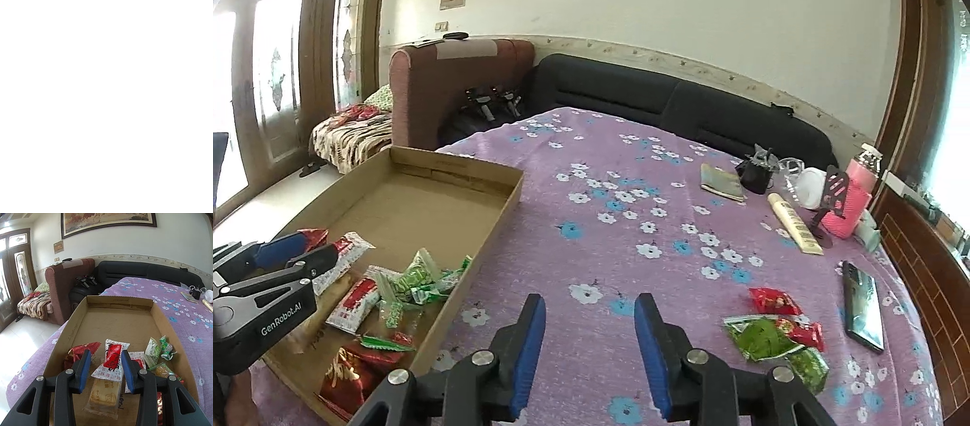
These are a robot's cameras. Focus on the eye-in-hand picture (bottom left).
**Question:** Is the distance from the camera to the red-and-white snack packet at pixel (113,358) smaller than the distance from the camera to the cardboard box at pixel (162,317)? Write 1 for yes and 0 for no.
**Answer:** 1

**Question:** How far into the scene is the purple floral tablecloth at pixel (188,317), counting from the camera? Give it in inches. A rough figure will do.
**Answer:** ~10 inches

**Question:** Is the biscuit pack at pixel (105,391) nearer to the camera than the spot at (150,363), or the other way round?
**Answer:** The biscuit pack at pixel (105,391)

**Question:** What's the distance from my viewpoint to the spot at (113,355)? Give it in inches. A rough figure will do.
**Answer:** ~5 inches

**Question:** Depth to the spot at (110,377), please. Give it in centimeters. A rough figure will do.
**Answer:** ~11 centimeters

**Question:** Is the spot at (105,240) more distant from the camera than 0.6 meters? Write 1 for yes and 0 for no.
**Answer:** 1

